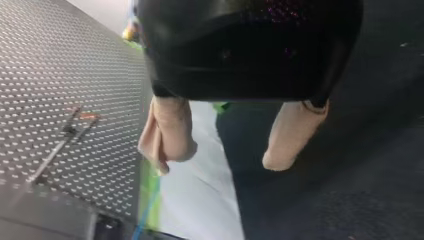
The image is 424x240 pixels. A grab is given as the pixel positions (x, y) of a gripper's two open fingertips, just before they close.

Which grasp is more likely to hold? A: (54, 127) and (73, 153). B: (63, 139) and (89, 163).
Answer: A

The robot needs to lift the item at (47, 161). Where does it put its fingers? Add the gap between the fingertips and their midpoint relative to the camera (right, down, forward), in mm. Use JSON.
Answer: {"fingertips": [[47, 135], [72, 150]], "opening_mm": 40, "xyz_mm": [-232, 20, 456]}

